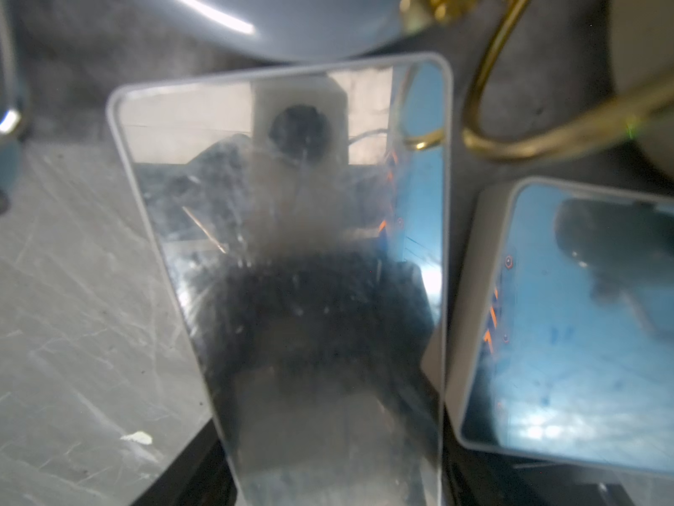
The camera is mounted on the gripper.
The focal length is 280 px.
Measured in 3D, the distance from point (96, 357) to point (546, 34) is 165 mm.
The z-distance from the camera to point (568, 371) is 63 mm.
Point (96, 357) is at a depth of 107 mm.
